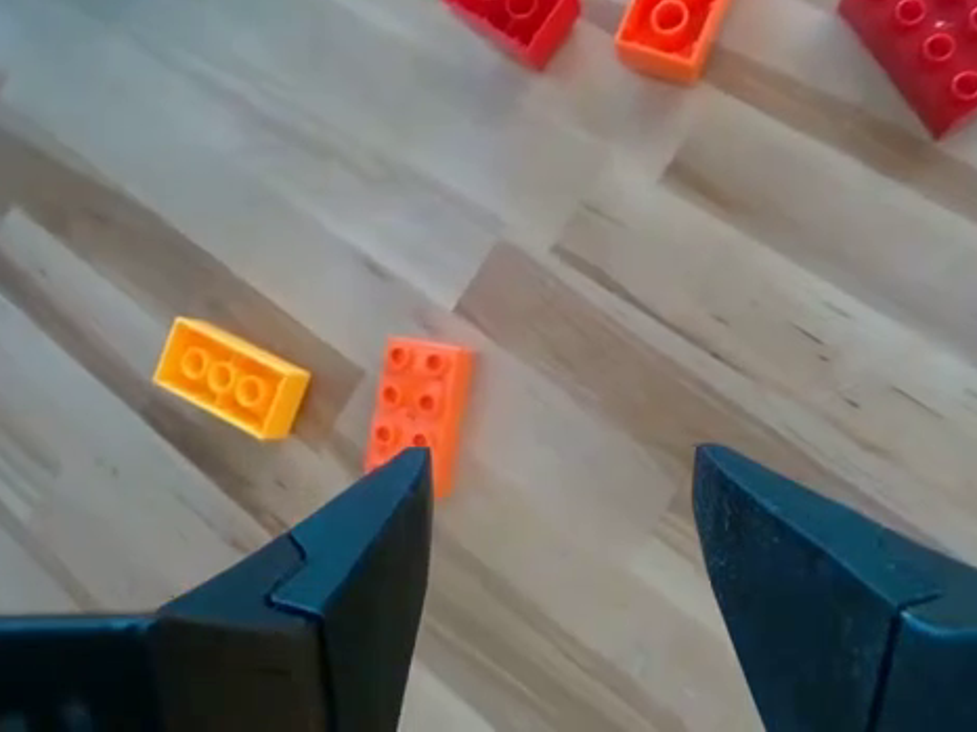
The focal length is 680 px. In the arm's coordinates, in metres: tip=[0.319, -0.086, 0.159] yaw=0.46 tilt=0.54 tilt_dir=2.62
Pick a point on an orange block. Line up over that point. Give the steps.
Orange block: at (214, 368)
Going straight down, the gripper lands at: (666, 440)
Offset right in the image ≈ -0.190 m
Offset up in the image ≈ 0.029 m
Image right, in the arm's axes = (cos(yaw), sin(yaw)) = (cos(0.46), sin(0.46)) = (0.896, 0.444)
Image up, in the arm's axes = (-sin(yaw), cos(yaw)) = (-0.444, 0.896)
Move = offset right * image right + offset up * image up = -0.190 * (0.896, 0.444) + 0.029 * (-0.444, 0.896) = (-0.183, -0.058) m
Target = tip + move = (0.319, -0.086) + (-0.183, -0.058) = (0.136, -0.144) m
Length of the move = sqrt((-0.183)^2 + (-0.058)^2) = 0.192 m
Lined up to begin with (within 0.02 m)? 0.192 >= 0.02, so no
